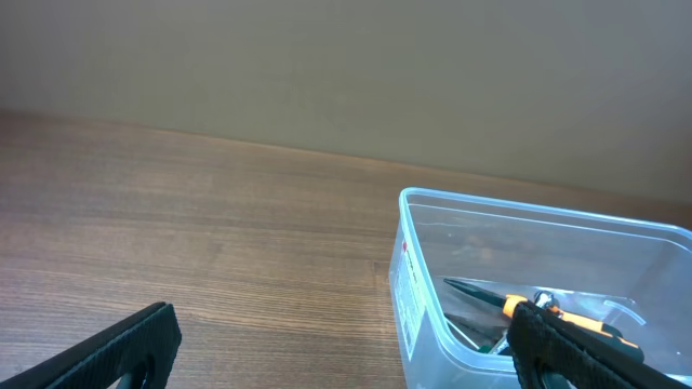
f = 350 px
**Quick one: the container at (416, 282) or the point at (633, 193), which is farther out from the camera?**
The point at (633, 193) is farther.

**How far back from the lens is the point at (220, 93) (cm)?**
Around 56.5 cm.

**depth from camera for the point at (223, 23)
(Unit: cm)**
It's 51.1 cm away.

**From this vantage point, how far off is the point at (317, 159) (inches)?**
Around 23.4 in.

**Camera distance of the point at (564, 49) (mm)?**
I'd estimate 538 mm.

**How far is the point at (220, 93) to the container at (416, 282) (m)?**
0.467 m or so.

